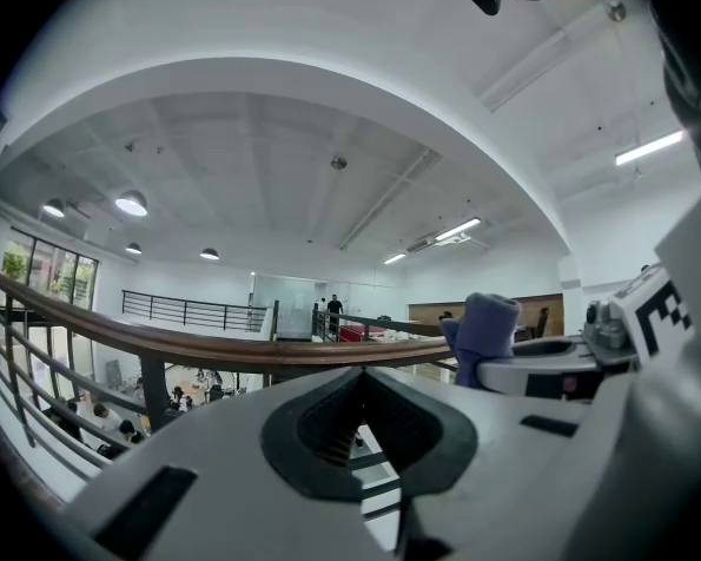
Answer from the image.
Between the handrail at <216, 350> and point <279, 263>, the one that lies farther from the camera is point <279, 263>.
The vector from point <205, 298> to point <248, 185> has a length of 4.41 meters.
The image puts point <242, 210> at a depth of 4.50 meters.
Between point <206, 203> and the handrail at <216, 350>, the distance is 5.59 meters.
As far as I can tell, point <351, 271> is 6.97 meters from the camera.
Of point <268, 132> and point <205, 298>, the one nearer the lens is point <268, 132>.
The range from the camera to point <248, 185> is 3.48 meters.
